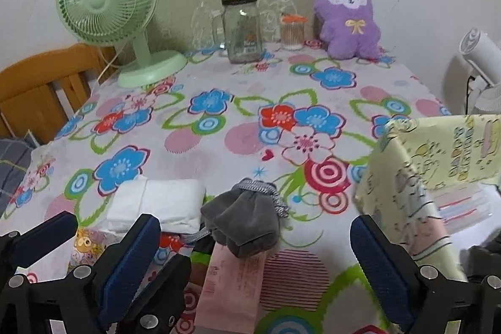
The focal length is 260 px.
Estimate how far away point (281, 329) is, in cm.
15.8
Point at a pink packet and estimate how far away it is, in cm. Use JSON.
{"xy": [234, 293], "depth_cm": 15.6}
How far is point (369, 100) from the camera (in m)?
0.377
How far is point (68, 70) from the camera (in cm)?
63.0
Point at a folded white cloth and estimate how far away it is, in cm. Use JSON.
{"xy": [160, 206], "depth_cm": 21.5}
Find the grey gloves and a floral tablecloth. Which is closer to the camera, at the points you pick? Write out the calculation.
Grey gloves: at (244, 216), depth ≈ 16.5 cm
Floral tablecloth: at (240, 127), depth ≈ 35.5 cm
Depths: 16.5 < 35.5
Closer: grey gloves
